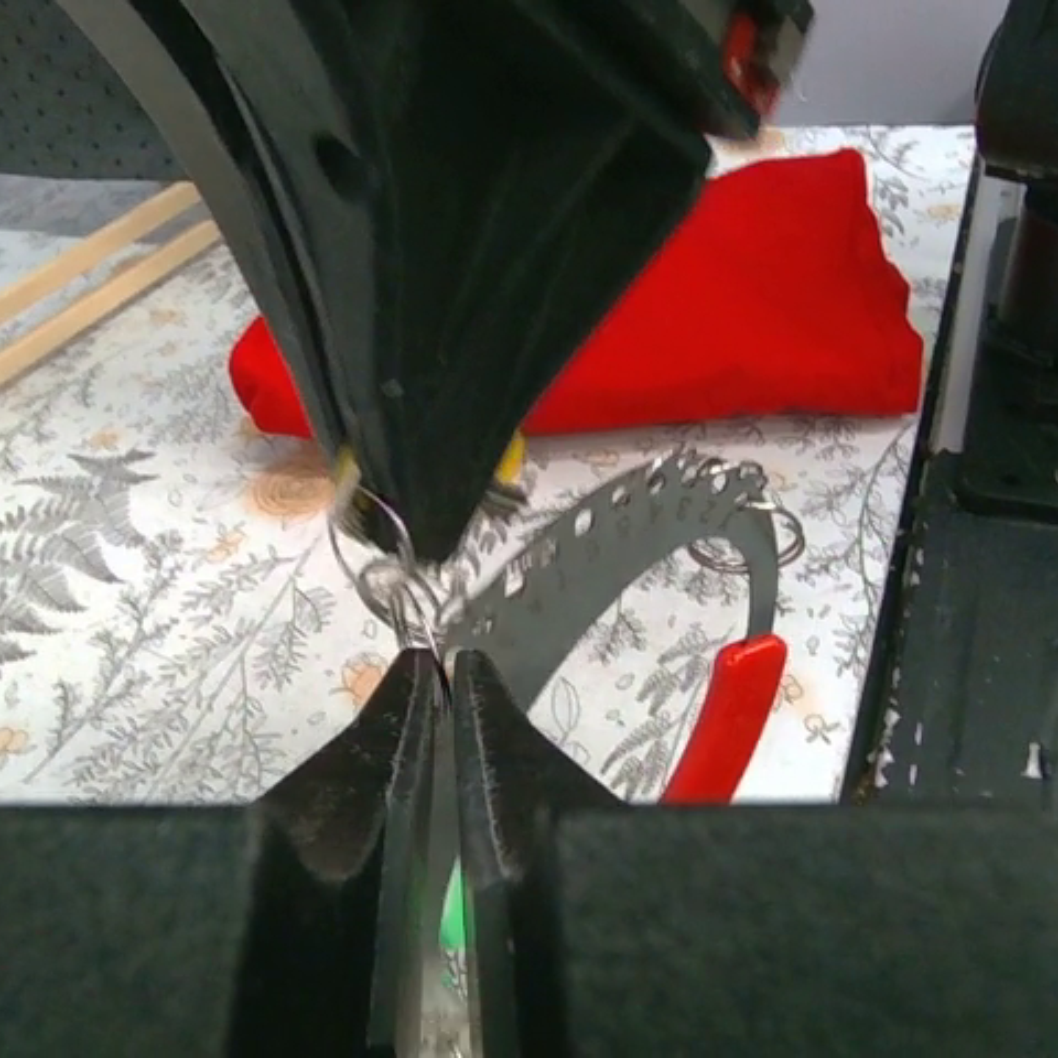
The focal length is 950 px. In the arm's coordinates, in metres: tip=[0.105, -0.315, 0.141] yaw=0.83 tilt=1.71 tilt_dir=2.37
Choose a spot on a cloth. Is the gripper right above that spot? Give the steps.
Cloth: at (752, 329)
Where the gripper would land: (449, 658)
Gap right in the image ≈ 0.100 m
Gap up in the image ≈ 0.224 m
Image right, in the arm's axes = (cos(yaw), sin(yaw)) = (cos(0.83), sin(0.83)) = (0.675, 0.738)
Image up, in the arm's axes = (-sin(yaw), cos(yaw)) = (-0.738, 0.675)
Move = gap right · image right + gap up · image up = 0.100 · (0.675, 0.738) + 0.224 · (-0.738, 0.675) = (-0.098, 0.225) m
Target = tip + move = (0.105, -0.315) + (-0.098, 0.225) = (0.007, -0.090) m
Length of the move = √((-0.098)² + 0.225²) = 0.245 m
Lined up (within 0.02 m)? 0.245 ≥ 0.02, so no
